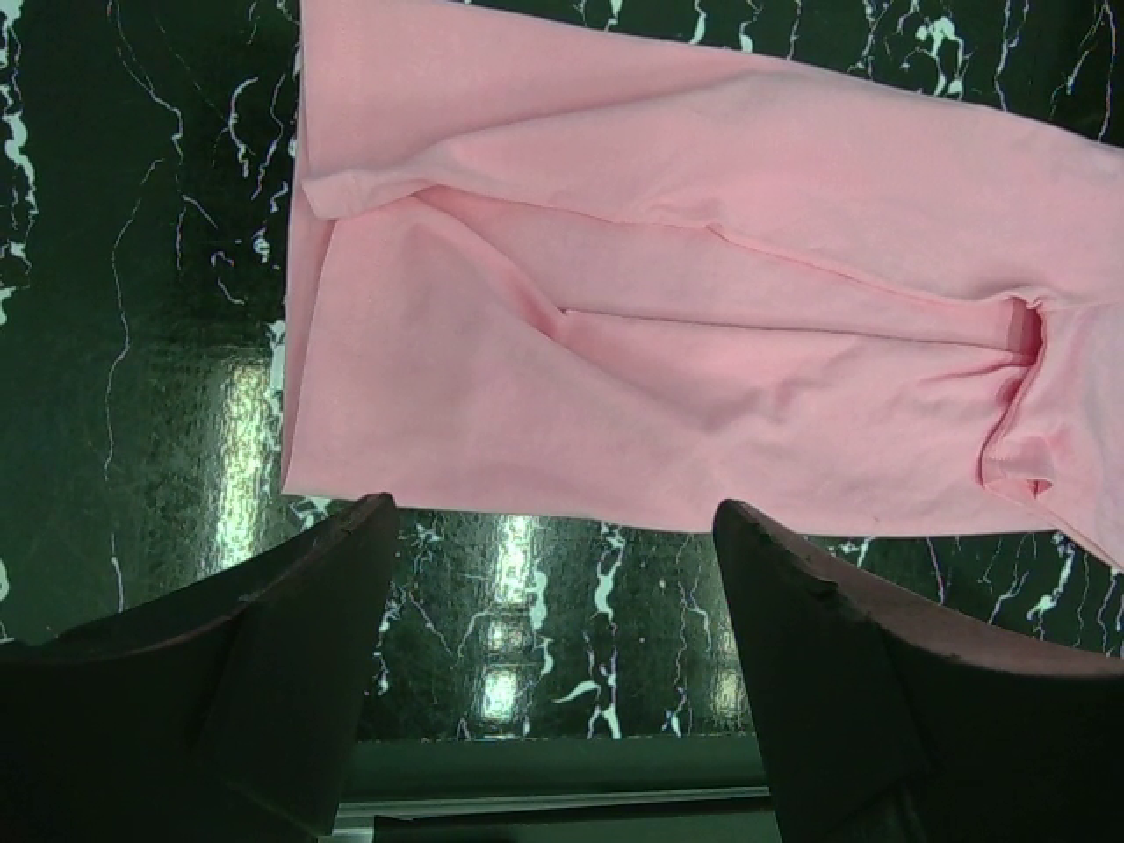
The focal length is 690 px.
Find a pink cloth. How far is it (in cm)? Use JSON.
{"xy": [626, 280], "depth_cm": 32.4}
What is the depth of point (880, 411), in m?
0.362
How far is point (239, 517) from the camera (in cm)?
29.1
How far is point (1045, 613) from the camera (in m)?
0.413
